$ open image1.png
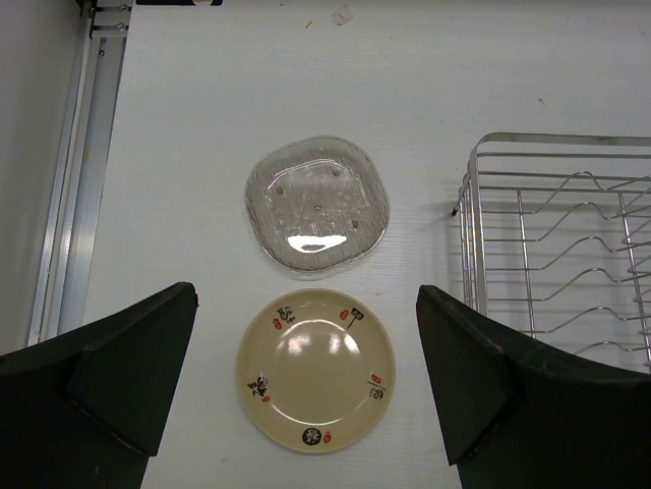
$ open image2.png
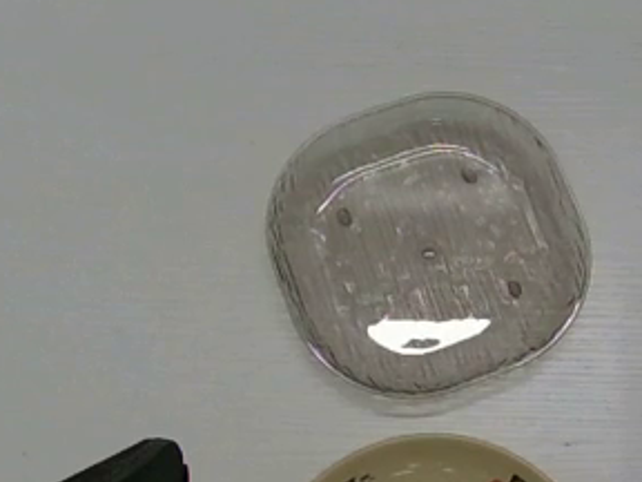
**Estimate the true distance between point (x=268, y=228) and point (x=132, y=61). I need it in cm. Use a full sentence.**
Taking depth into account, point (x=268, y=228) and point (x=132, y=61) are 11.9 cm apart.

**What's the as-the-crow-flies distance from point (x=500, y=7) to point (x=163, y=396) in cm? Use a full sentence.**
The segment joining point (x=500, y=7) and point (x=163, y=396) has a length of 26.4 cm.

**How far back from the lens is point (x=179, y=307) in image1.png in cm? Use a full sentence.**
The estimated depth of point (x=179, y=307) in image1.png from the camera is 13.6 cm.

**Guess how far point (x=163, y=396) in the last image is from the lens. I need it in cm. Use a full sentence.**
Point (x=163, y=396) in the last image appears at a camera distance of 41.9 cm.

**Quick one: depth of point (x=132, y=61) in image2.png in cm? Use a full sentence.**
The distance between the lens and point (x=132, y=61) in image2.png is 48.6 cm.

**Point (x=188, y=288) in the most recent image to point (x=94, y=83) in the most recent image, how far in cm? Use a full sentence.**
The actual distance between point (x=188, y=288) in the most recent image and point (x=94, y=83) in the most recent image is close to 12.3 cm.

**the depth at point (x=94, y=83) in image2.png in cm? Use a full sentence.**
The distance between the lens and point (x=94, y=83) in image2.png is 48.4 cm.

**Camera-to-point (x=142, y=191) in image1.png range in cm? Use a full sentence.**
Along the camera's viewing axis, point (x=142, y=191) in image1.png is 44.3 cm out.

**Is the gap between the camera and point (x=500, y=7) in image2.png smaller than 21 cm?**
nope

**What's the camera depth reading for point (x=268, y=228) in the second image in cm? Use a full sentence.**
The distance between the lens and point (x=268, y=228) in the second image is 44.1 cm.

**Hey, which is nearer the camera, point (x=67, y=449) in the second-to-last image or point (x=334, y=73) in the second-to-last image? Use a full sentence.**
Of point (x=67, y=449) in the second-to-last image and point (x=334, y=73) in the second-to-last image, the camera is closer to point (x=67, y=449) in the second-to-last image.

